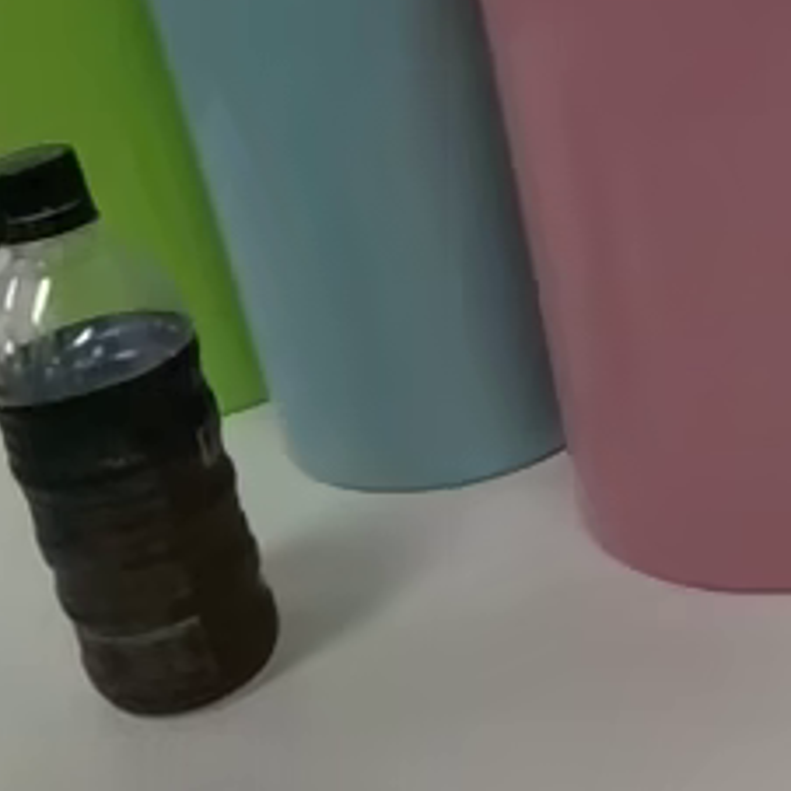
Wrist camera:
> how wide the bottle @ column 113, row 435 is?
6.3 cm.
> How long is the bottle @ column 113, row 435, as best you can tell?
18.3 cm.
